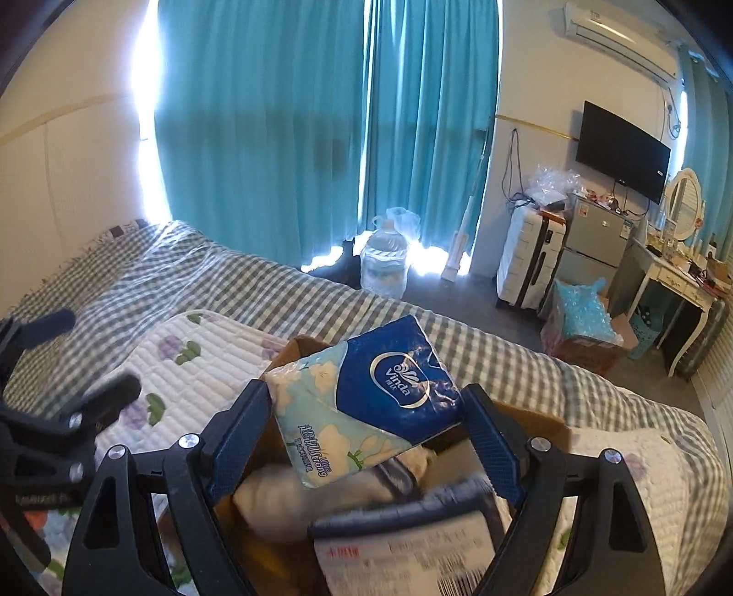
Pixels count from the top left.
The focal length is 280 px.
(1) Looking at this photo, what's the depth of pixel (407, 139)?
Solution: 174 cm
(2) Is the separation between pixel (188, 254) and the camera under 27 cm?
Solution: No
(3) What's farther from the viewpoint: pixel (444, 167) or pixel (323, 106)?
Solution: Pixel (444, 167)
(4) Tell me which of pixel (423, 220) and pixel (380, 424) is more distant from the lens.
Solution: Pixel (423, 220)
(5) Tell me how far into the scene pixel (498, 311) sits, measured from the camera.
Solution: 163 cm
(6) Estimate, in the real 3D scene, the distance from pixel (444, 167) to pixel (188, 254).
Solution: 175 cm
